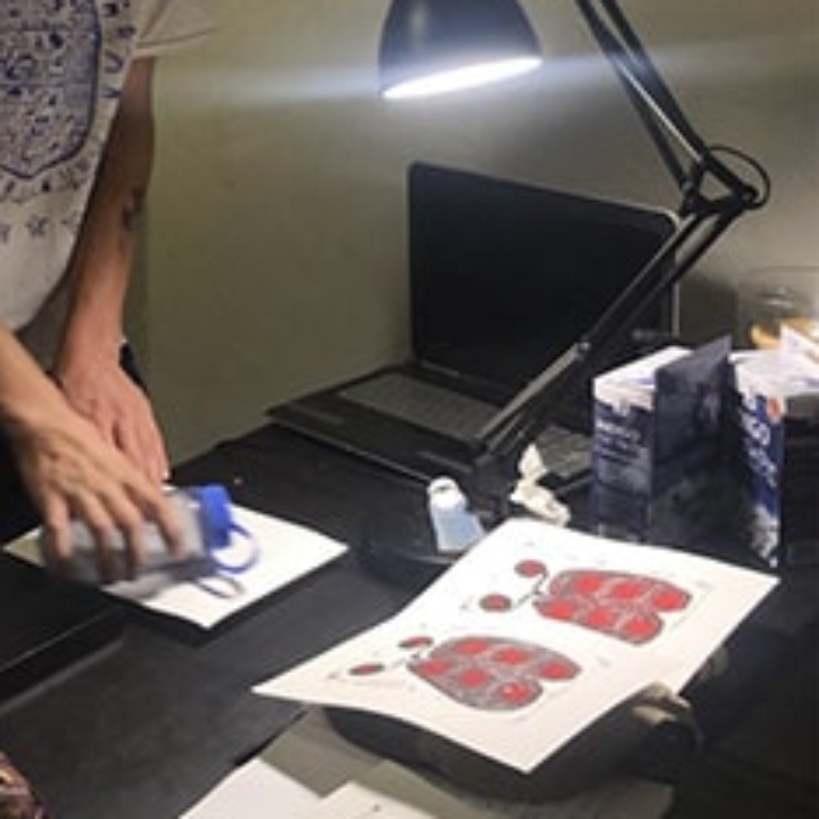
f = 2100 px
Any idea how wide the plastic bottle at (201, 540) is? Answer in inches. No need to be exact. About 3 inches.
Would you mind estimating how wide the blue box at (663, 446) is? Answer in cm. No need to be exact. About 11 centimeters.
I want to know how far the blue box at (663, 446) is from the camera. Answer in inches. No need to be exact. About 69 inches.
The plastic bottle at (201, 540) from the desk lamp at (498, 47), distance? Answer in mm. About 477 millimeters.
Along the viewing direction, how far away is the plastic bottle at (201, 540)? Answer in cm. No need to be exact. About 174 centimeters.
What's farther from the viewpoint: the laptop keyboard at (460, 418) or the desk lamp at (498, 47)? The laptop keyboard.
